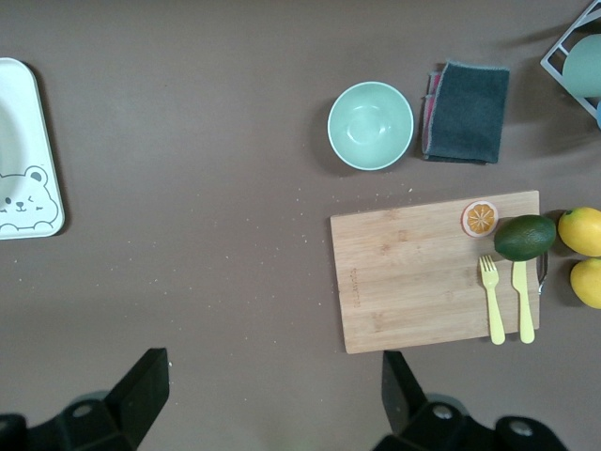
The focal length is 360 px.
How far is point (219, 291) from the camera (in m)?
0.610
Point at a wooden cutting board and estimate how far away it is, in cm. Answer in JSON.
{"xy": [408, 270], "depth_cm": 58.6}
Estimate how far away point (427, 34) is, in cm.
53.1
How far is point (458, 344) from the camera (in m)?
0.626
